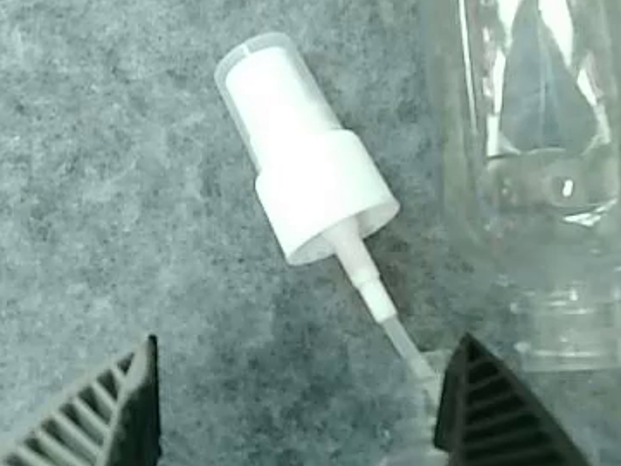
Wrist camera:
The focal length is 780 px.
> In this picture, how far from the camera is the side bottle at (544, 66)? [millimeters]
Looks like 150 millimeters.
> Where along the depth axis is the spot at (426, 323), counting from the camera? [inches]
Roughly 6.1 inches from the viewpoint.
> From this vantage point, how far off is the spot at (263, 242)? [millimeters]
Roughly 158 millimeters from the viewpoint.
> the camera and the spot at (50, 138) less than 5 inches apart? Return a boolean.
false
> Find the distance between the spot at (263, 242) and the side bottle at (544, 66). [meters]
It's about 0.062 meters.
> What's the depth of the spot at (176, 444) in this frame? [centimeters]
About 14.5 centimeters.
